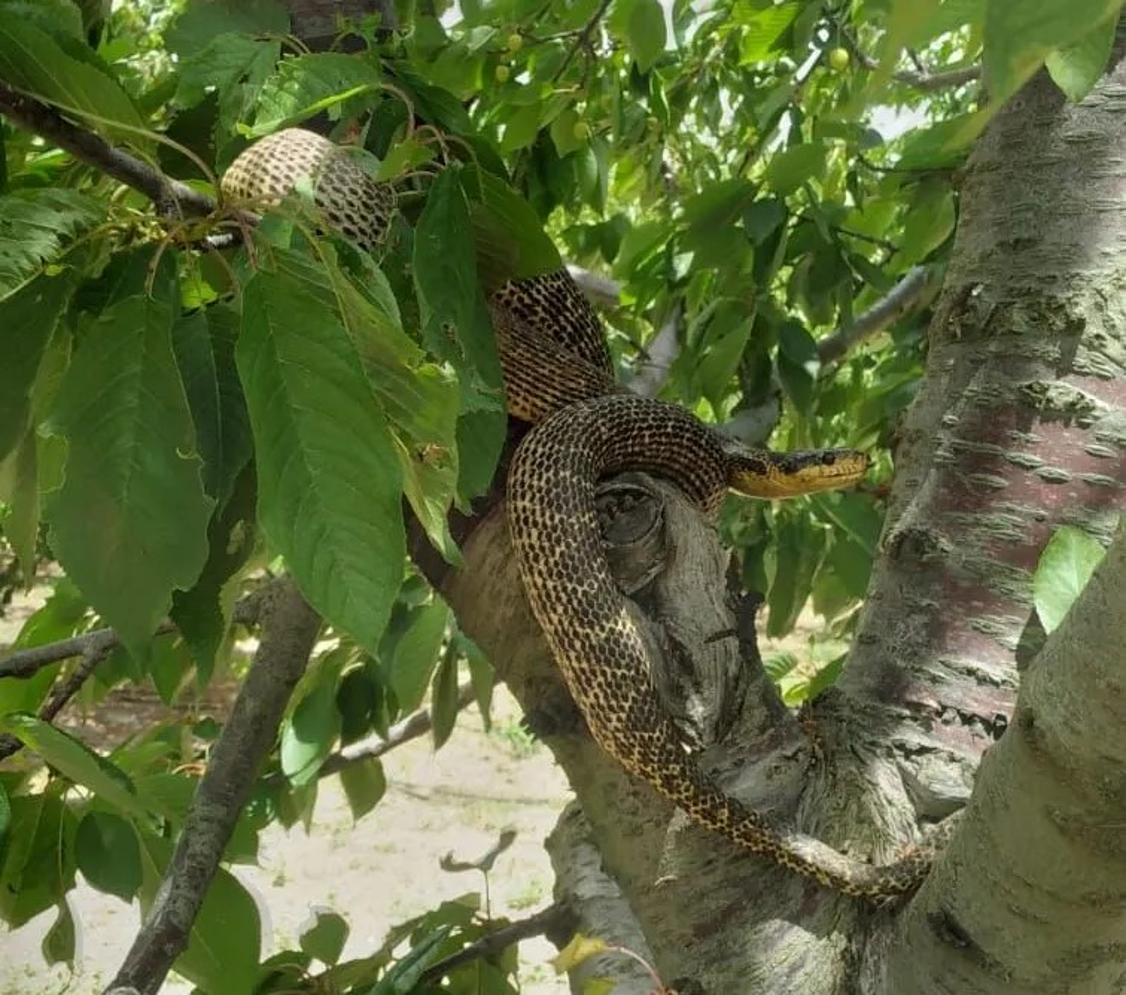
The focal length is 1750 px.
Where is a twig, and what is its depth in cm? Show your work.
Position in the image: (380, 742)
Opposite edges: (268, 785), (472, 697)
Apparent span = sqrt((472 - 268)^2 + (785 - 697)^2) = 222 px
Physical span: about 14.8 cm
Distance = focal length * physical span / apparent span = 1750 * 14.8 / 222 = 116.7 cm
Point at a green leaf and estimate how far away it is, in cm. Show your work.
Position in the image: (322, 449)
Opposite edges: (274, 249), (373, 651)
Apparent span = sqrt((373 - 274)^2 + (651 - 249)^2) = 414 px
Physical span: about 12.2 cm
Distance = focal length * physical span / apparent span = 1750 * 12.2 / 414 = 51.6 cm
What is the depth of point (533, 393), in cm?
89.7
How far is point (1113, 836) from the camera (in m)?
0.588
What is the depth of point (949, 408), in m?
0.778
